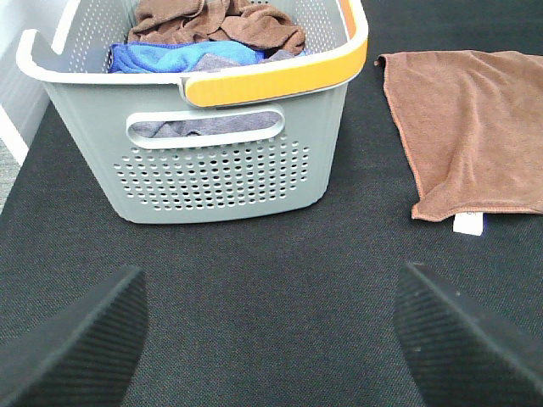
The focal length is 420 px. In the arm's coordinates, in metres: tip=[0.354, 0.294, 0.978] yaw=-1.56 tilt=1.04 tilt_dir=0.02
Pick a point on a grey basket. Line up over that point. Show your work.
Grey basket: pixel (212, 178)
Spot straight below the gripper: below the picture
Gap right in the picture ≈ -0.050 m
Gap up in the picture ≈ 0.188 m
Picture right, in the arm's axes = (cos(yaw), sin(yaw)) = (cos(-1.56), sin(-1.56)) = (0.011, -1.000)
Picture up, in the arm's axes = (-sin(yaw), cos(yaw)) = (1.000, 0.011)
Move = gap right × picture right + gap up × picture up = -0.050 × (0.011, -1.000) + 0.188 × (1.000, 0.011) = (0.187, 0.052) m
New position = tip + move = (0.354, 0.294) + (0.187, 0.052) = (0.541, 0.346) m
Distance to move = √(0.187² + 0.052²) = 0.194 m
Lined up before the move (within 0.02 m)? 0.194 ≥ 0.02, so no
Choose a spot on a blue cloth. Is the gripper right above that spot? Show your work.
Blue cloth: pixel (170, 58)
Spot straight below the gripper: below the picture
Gap right in the picture ≈ -0.114 m
Gap up in the picture ≈ 0.371 m
Picture right, in the arm's axes = (cos(yaw), sin(yaw)) = (cos(-1.56), sin(-1.56)) = (0.011, -1.000)
Picture up, in the arm's axes = (-sin(yaw), cos(yaw)) = (1.000, 0.011)
Move = gap right × picture right + gap up × picture up = -0.114 × (0.011, -1.000) + 0.371 × (1.000, 0.011) = (0.370, 0.118) m
New position = tip + move = (0.354, 0.294) + (0.370, 0.118) = (0.724, 0.412) m
Distance to move = √(0.370² + 0.118²) = 0.388 m
Lined up (within 0.02 m)? 0.388 ≥ 0.02, so no
